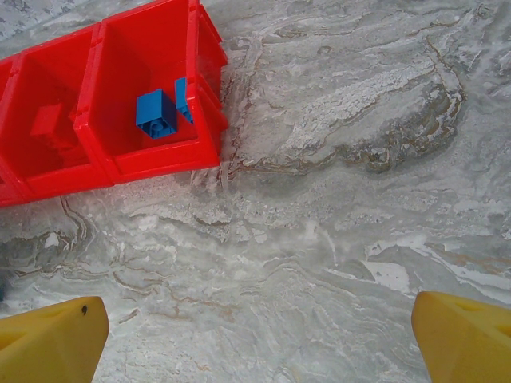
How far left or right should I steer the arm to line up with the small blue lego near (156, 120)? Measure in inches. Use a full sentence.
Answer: Relative to the jaws, the side-to-side position of the small blue lego near (156, 120) is 4.2 in left.
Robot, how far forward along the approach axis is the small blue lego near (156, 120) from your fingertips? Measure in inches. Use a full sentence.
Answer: The remaining forward travel before the fingers are even with the small blue lego near (156, 120) is 10.4 in.
